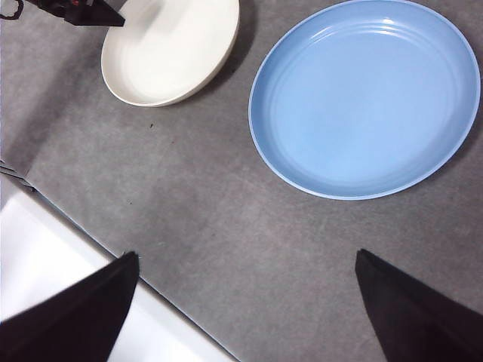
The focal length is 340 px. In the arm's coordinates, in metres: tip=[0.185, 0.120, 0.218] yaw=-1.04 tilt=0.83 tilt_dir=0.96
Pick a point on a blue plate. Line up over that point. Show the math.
Blue plate: pixel (364, 97)
Where the gripper would land: (342, 290)
Gap right in the image ~ 0.039 m
Gap up in the image ~ 0.177 m
Image right, in the arm's axes = (cos(yaw), sin(yaw)) = (cos(-1.04), sin(-1.04)) = (0.506, -0.862)
Image up, in the arm's axes = (-sin(yaw), cos(yaw)) = (0.862, 0.506)
Move = gap right * image right + gap up * image up = 0.039 * (0.506, -0.862) + 0.177 * (0.862, 0.506) = (0.172, 0.056) m
Goal = tip + move = (0.185, 0.120) + (0.172, 0.056) = (0.357, 0.176) m
Length of the move = sqrt(0.172**2 + 0.056**2) = 0.181 m
Lined up to begin with (within 0.02 m)? 0.181 >= 0.02, so no
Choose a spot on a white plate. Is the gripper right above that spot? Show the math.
White plate: pixel (171, 45)
Where the gripper would land: (342, 290)
Gap right in the image ~ -0.185 m
Gap up in the image ~ 0.302 m
Image right, in the arm's axes = (cos(yaw), sin(yaw)) = (cos(-1.04), sin(-1.04)) = (0.506, -0.862)
Image up, in the arm's axes = (-sin(yaw), cos(yaw)) = (0.862, 0.506)
Move = gap right * image right + gap up * image up = -0.185 * (0.506, -0.862) + 0.302 * (0.862, 0.506) = (0.167, 0.312) m
Goal = tip + move = (0.185, 0.120) + (0.167, 0.312) = (0.352, 0.432) m
Length of the move = sqrt(0.167**2 + 0.312**2) = 0.354 m
Lined up (within 0.02 m)? 0.354 >= 0.02, so no
